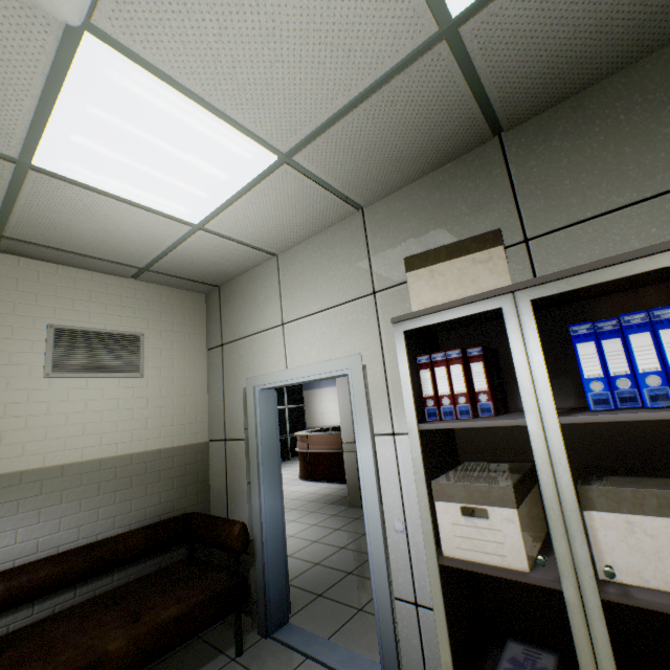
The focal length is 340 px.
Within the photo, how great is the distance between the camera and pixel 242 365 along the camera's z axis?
11.1 ft

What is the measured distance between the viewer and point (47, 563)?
242 centimetres

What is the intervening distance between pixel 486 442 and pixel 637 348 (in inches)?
33.7

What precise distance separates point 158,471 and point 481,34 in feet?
12.8

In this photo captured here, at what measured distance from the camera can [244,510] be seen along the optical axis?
316 centimetres

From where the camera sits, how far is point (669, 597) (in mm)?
1013

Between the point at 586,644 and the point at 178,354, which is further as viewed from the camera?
the point at 178,354

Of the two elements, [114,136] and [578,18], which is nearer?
[578,18]

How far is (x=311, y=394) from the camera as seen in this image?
13875mm

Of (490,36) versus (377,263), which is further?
(377,263)

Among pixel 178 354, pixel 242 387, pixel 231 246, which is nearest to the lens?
pixel 231 246

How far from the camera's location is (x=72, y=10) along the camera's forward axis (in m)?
1.15

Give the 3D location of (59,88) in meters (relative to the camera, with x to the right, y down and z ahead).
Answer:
(-1.21, -1.08, 1.46)

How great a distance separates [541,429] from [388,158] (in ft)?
5.68

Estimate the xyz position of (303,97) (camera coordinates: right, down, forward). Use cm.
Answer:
(-15, -114, 162)

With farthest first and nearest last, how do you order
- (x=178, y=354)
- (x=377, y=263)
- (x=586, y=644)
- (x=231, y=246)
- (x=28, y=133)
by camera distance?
(x=178, y=354)
(x=231, y=246)
(x=377, y=263)
(x=28, y=133)
(x=586, y=644)

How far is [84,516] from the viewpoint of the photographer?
2719 millimetres

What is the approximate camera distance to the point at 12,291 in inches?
105

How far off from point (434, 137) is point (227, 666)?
3954mm

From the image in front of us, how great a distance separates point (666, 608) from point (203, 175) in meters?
2.74

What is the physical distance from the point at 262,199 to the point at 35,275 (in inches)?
82.7

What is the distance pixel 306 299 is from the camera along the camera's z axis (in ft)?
9.52

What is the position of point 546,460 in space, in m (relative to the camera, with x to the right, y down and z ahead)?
(0.75, 0.44, 1.18)
